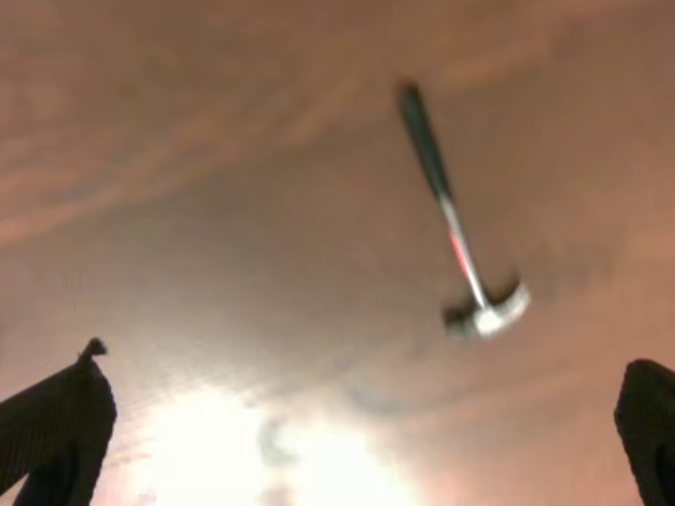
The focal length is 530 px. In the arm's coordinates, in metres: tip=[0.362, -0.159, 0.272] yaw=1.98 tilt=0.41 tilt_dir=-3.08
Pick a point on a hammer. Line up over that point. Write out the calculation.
Hammer: pixel (480, 320)
Where the gripper would land: (302, 242)
Offset right in the picture ≈ 0.132 m
Offset up in the picture ≈ -0.058 m
Picture right, in the arm's axes = (cos(yaw), sin(yaw)) = (cos(1.98), sin(1.98)) = (-0.398, 0.917)
Picture up, in the arm's axes = (-sin(yaw), cos(yaw)) = (-0.917, -0.398)
Move = offset right × picture right + offset up × picture up = 0.132 × (-0.398, 0.917) + (-0.058) × (-0.917, -0.398) = (0.001, 0.144) m
Target = tip + move = (0.362, -0.159) + (0.001, 0.144) = (0.363, -0.015) m
Distance to move = √(0.001² + 0.144²) = 0.144 m
Lined up before moving (within 0.02 m)? 0.144 ≥ 0.02, so no
